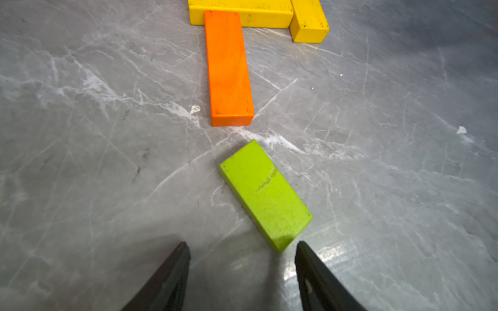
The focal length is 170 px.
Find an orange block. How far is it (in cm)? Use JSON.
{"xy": [232, 109], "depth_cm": 11.5}
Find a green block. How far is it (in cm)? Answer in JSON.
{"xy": [277, 211], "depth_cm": 10.2}
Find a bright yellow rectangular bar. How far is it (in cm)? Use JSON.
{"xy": [308, 26], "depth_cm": 15.2}
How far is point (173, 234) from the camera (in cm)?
10.0
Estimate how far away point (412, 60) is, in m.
0.187
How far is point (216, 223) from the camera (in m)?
0.106
